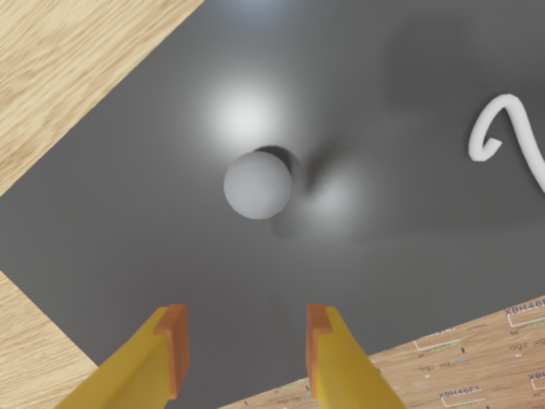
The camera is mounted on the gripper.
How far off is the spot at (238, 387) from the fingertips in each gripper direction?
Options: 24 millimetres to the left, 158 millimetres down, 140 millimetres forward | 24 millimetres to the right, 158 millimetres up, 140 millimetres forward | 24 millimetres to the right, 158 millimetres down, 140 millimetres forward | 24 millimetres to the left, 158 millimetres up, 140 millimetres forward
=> 24 millimetres to the left, 158 millimetres down, 140 millimetres forward
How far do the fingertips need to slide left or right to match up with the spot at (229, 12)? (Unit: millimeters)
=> 16 millimetres to the left
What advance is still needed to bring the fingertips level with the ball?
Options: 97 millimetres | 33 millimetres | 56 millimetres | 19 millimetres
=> 56 millimetres
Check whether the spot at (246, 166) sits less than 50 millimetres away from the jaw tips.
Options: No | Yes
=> No
